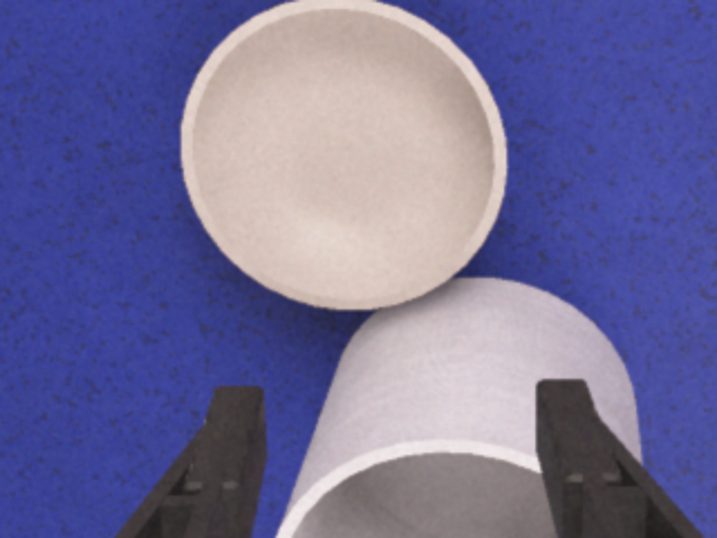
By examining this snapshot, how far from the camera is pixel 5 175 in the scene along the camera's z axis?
0.353 metres

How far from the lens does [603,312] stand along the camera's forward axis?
34.2 centimetres

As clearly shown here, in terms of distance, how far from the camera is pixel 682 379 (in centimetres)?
34.6

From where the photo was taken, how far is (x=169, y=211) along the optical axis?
0.350 m

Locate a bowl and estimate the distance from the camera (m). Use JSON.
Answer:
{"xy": [343, 153], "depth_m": 0.330}

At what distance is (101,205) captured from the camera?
0.352 meters

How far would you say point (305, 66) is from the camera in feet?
1.055

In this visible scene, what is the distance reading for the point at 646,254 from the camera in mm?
333

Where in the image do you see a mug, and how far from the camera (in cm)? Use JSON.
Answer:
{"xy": [444, 532], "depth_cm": 37.4}
